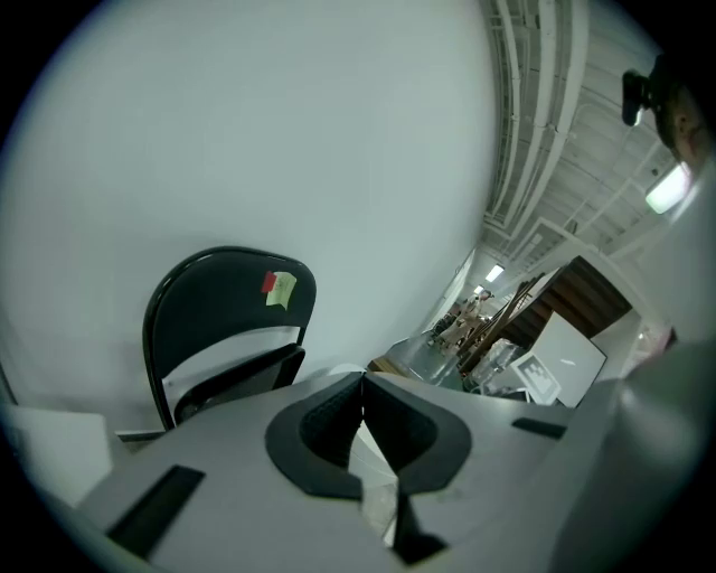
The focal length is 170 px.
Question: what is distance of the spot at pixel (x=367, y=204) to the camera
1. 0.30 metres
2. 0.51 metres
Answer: 2

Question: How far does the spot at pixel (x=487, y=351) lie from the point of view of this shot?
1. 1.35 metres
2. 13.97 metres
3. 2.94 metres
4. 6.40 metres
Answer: 3

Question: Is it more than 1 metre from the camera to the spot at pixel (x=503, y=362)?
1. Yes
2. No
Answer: 1

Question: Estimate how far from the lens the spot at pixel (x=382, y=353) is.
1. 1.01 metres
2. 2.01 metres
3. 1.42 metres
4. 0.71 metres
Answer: 2

